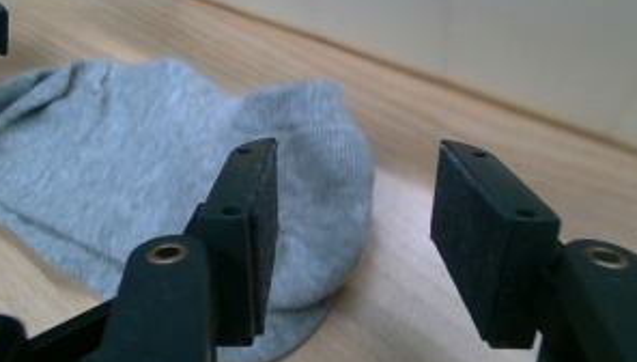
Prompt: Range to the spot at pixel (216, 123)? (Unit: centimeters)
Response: Roughly 16.4 cm.

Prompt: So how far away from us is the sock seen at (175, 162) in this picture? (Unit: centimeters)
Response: Roughly 16.1 cm.

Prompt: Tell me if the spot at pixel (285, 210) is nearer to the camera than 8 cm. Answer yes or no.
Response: No.

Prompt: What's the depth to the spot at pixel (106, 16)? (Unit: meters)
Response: Roughly 0.239 m.

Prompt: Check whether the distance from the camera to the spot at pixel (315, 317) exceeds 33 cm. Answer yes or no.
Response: No.

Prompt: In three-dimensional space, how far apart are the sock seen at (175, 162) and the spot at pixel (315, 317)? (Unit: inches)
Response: Roughly 2.8 in.

